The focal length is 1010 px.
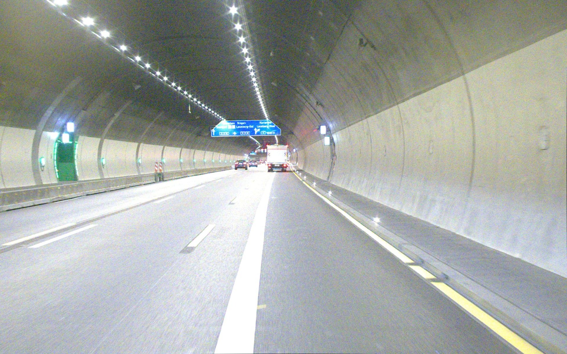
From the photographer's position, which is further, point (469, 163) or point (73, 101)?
point (73, 101)

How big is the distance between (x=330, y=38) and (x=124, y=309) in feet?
85.9

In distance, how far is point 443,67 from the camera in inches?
836

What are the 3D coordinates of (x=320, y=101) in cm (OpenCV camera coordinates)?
(242, -451, 6345)

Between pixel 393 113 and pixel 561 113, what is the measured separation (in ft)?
62.2

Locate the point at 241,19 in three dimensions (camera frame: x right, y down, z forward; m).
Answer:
(-1.81, -6.83, 45.29)

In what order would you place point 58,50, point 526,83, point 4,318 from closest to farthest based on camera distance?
point 4,318 < point 526,83 < point 58,50

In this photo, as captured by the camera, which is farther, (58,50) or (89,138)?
(89,138)

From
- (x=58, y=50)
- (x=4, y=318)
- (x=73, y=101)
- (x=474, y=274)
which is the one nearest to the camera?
(x=4, y=318)

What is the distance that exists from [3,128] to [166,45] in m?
13.7

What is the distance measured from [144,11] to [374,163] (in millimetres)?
12660

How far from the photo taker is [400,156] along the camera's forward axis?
3219cm

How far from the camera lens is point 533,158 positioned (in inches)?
593

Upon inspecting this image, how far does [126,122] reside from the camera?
7817cm

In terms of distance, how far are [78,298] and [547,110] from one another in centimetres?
709

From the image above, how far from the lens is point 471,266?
45.5 feet

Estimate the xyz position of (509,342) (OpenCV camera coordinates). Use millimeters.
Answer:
(1938, 1428, 8603)

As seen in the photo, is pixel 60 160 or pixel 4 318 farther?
pixel 60 160

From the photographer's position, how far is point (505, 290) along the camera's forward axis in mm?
11334

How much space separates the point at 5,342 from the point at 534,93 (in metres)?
9.19

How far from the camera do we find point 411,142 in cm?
2923

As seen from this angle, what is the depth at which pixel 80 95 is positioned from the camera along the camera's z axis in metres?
57.5

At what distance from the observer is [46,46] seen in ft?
144
